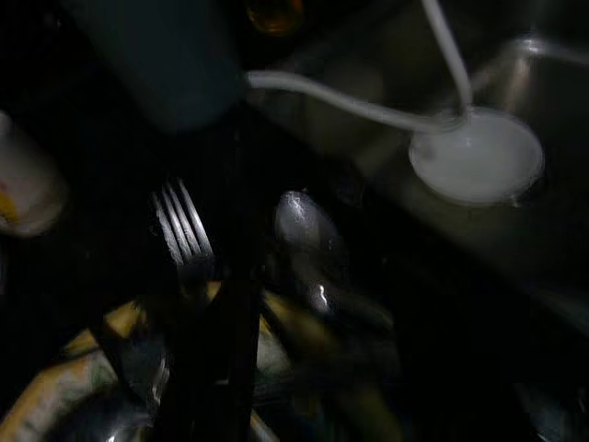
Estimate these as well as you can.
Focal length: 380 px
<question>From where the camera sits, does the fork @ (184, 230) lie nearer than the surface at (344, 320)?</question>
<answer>no</answer>
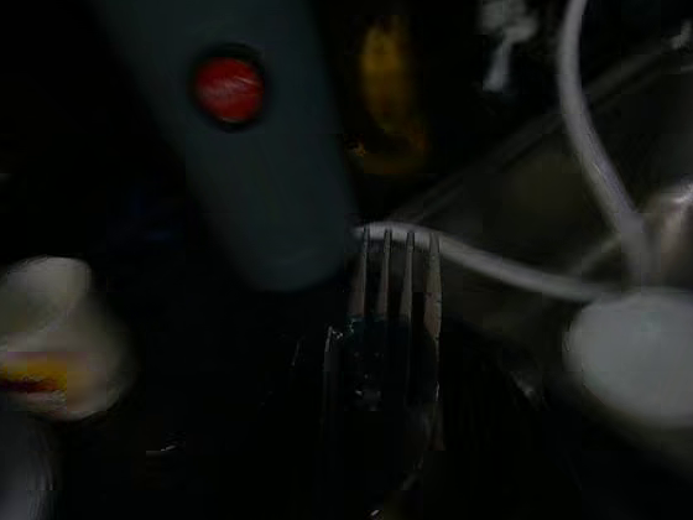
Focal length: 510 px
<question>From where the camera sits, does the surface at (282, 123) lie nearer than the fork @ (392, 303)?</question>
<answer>no</answer>
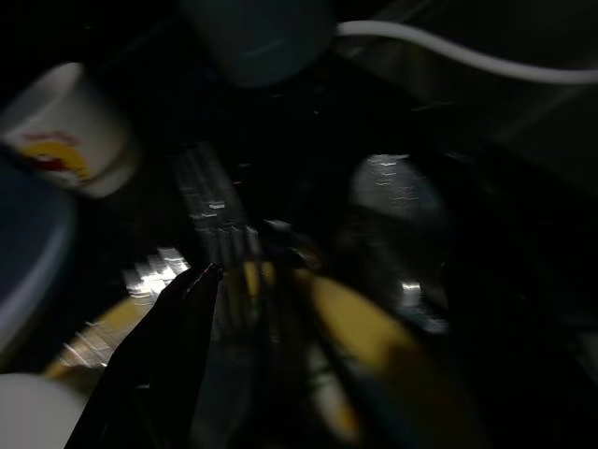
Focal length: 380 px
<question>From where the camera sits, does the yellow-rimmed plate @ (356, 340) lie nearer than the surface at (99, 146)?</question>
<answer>yes</answer>
